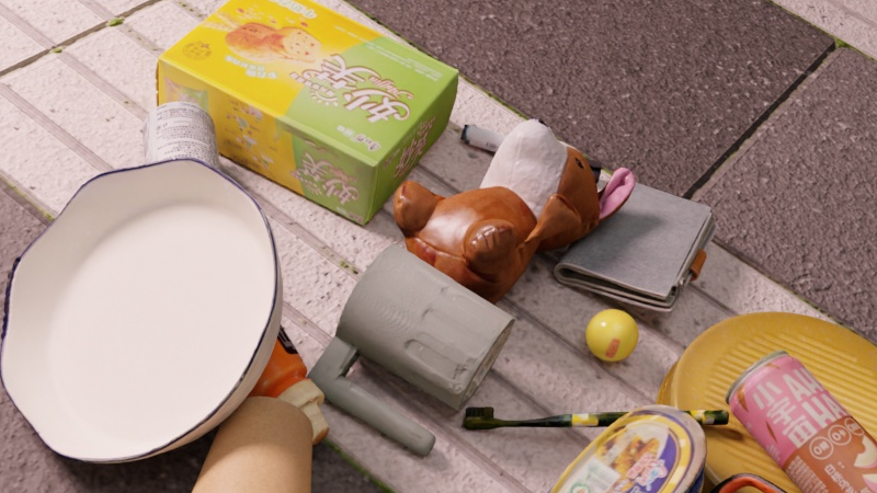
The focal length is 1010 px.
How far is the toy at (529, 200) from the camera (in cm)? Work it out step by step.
Edge pixels: (392, 210), (635, 181)
Physical size ≈ 19.3 cm
Size in the image = √((635 − 392)² + (210 − 181)²) = 245 px
Depth = focal length × physical size / size in the image = 1010 × 19.3 / 245 = 79.6 cm
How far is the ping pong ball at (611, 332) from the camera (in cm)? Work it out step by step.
Edge pixels: (611, 308), (611, 362)
Physical size ≈ 4.2 cm
Size in the image = 362 − 308 = 54 px
Depth = focal length × physical size / size in the image = 1010 × 4.2 / 54 = 78.6 cm
